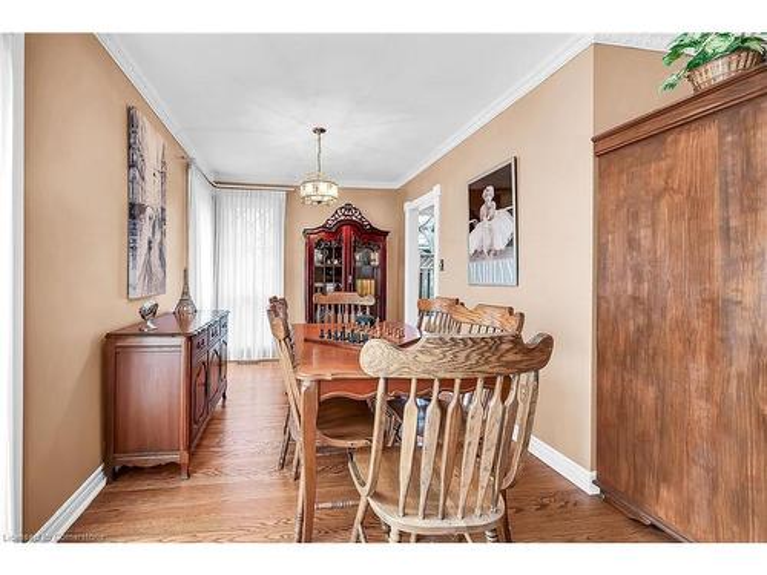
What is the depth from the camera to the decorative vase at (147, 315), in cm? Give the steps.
Opposite edges: (150, 299), (147, 331)
Physical size across the line of sight ≈ 18.5 cm
Size in the image = sqrt((150 - 147)^2 + (331 - 299)^2) = 32 px
Focal length ≈ 420 px
Depth = focal length * physical size / size in the image = 420 * 18.5 / 32 = 242.8 cm
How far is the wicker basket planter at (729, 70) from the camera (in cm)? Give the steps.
Opposite edges: (689, 84), (760, 52)
Physical size across the line of sight ≈ 27.5 cm
Size in the image = sqrt((760 - 689)^2 + (84 - 52)^2) = 78 px
Depth = focal length * physical size / size in the image = 420 * 27.5 / 78 = 148.1 cm
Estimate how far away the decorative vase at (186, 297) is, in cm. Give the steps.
Opposite edges: (183, 269), (193, 316)
Physical size across the line of sight ≈ 38.2 cm
Size in the image = sqrt((193 - 183)^2 + (316 - 269)^2) = 48 px
Depth = focal length * physical size / size in the image = 420 * 38.2 / 48 = 334.3 cm
